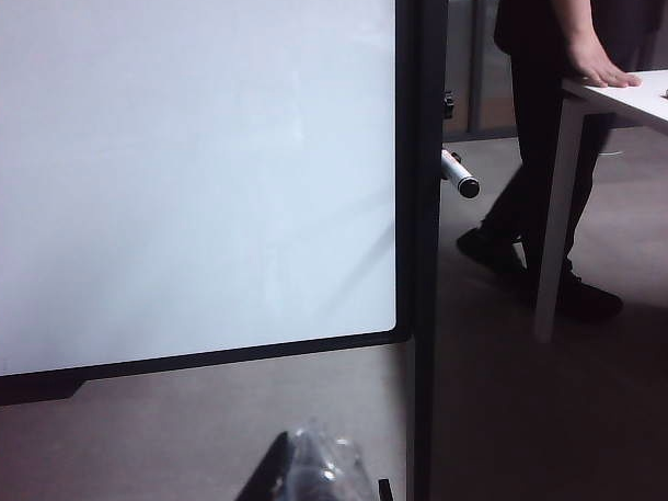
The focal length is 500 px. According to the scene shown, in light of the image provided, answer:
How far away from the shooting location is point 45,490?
122.3 centimetres

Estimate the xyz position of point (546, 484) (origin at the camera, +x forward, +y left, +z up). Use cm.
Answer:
(109.0, -46.5, -50.9)

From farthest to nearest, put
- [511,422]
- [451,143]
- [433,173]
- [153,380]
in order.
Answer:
1. [451,143]
2. [153,380]
3. [511,422]
4. [433,173]

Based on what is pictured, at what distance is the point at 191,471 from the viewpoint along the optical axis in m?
1.254

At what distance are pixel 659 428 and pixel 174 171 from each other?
51.19 inches

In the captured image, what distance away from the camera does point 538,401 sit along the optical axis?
1.290 m

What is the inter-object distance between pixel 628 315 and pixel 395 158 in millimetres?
1464

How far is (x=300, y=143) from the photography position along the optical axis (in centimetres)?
41.1

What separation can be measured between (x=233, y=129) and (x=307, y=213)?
0.309 feet

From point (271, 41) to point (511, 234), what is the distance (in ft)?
5.243

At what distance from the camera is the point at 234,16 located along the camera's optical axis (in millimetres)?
363

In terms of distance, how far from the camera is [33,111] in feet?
1.234

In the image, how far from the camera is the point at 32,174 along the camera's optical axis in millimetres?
397

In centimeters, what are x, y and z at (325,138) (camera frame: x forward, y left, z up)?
(41.2, 0.7, 9.3)

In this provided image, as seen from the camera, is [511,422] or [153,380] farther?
[153,380]

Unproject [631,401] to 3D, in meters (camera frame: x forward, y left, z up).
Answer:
(1.267, -0.758, -0.385)

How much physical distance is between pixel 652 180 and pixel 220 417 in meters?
2.300

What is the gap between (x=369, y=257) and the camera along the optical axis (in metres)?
0.469

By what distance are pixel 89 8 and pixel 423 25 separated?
238mm

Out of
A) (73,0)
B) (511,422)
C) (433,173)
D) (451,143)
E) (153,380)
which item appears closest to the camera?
(73,0)

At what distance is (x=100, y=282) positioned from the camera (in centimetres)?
44.7

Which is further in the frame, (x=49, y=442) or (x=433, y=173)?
(x=49, y=442)

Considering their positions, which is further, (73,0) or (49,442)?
(49,442)
